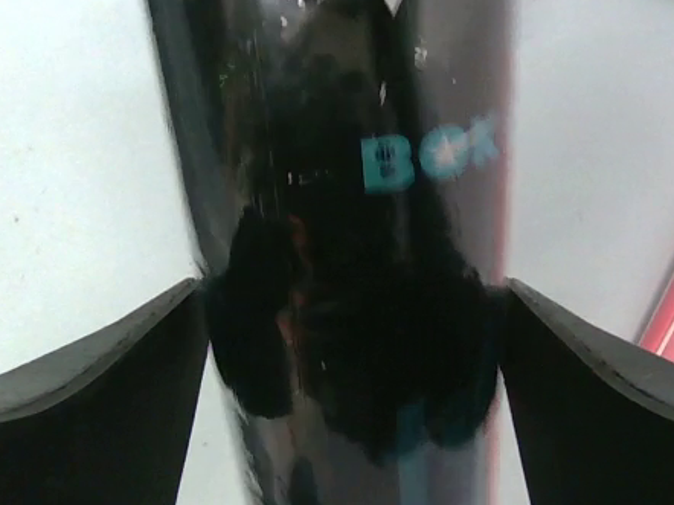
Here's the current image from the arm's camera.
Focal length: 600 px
Please compute the straight-line distance between the long black tube at (363, 159) and the surface at (231, 254). Use inches. Return JSON. -> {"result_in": 1.2}
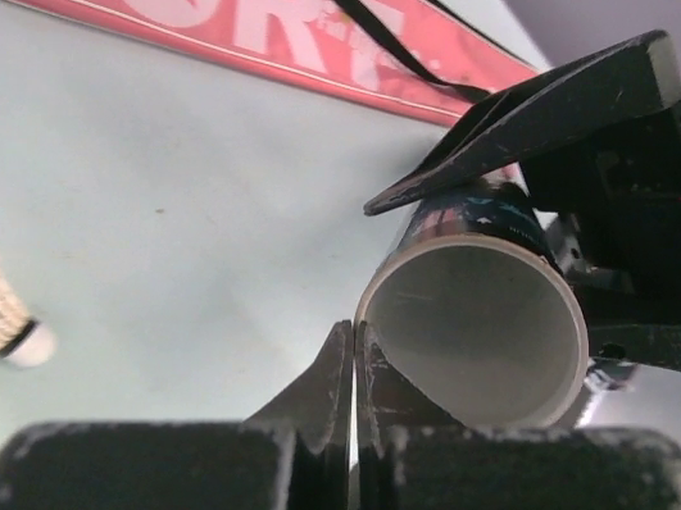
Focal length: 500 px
Please compute the straight-line distance between the surface at (680, 377) and the surface at (245, 401). Use inches. Return JSON. -> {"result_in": 21.5}
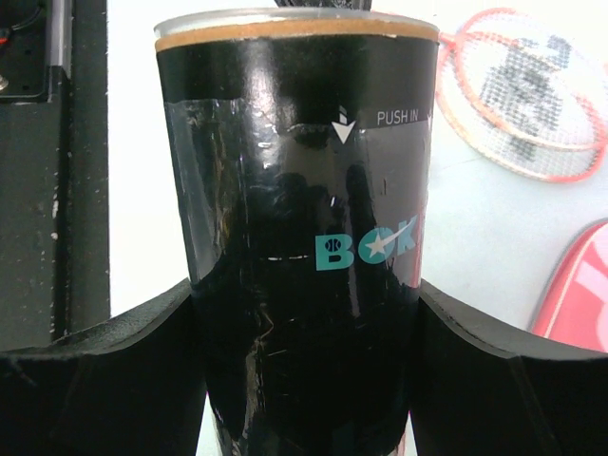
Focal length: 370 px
Please compute the straight-line distance between the long black tube at (295, 238) and the surface at (49, 252). Use inches. Return JSON. -> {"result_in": 12.5}
